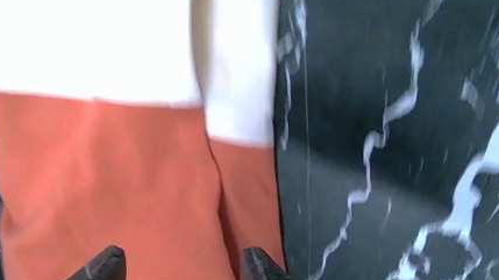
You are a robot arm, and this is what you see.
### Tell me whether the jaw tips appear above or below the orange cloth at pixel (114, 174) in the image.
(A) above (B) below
B

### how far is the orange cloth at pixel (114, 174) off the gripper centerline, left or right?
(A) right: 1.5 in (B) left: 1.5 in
B

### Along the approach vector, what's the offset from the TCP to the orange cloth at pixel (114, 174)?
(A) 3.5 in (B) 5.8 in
A

